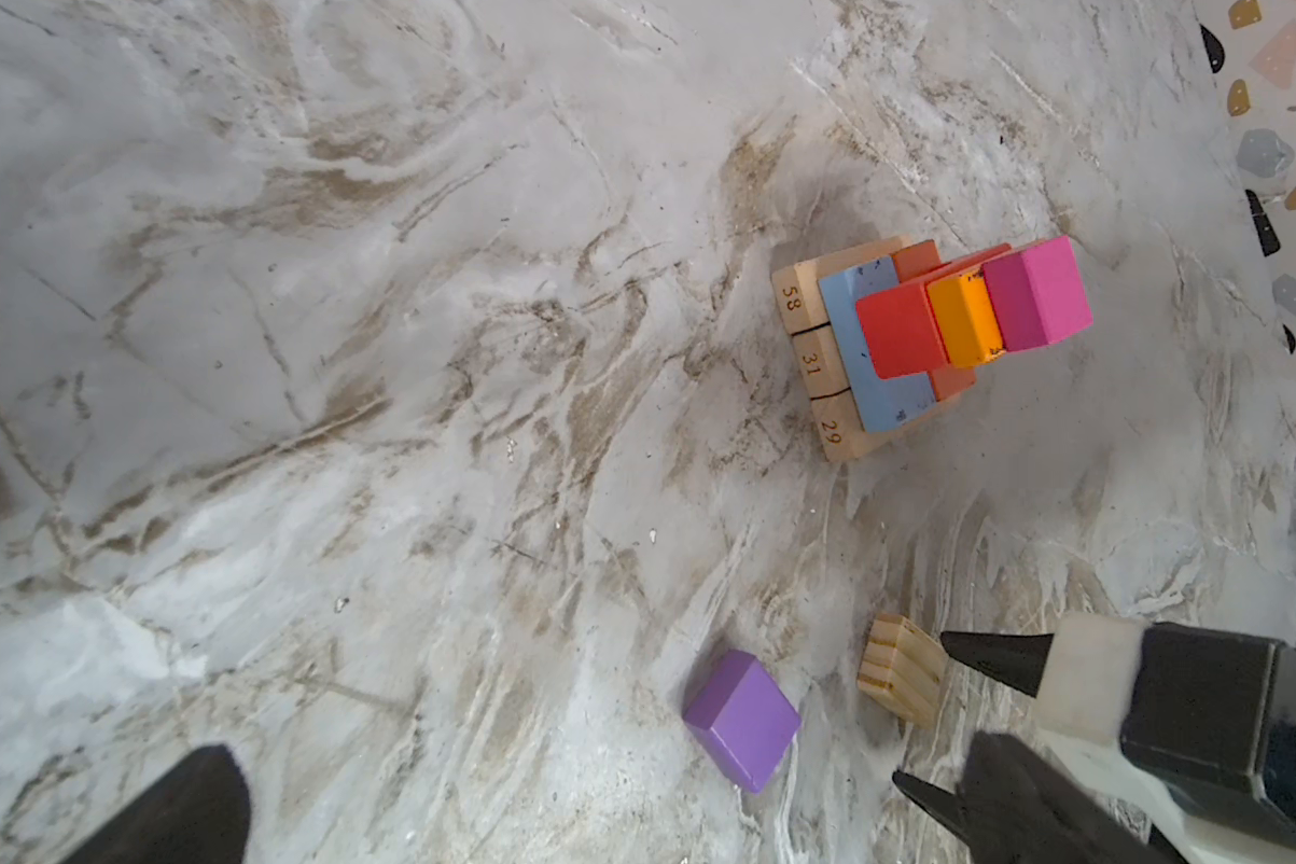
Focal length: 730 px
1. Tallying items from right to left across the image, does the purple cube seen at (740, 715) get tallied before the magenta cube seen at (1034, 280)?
no
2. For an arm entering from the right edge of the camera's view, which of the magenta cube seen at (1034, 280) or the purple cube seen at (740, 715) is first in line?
the magenta cube
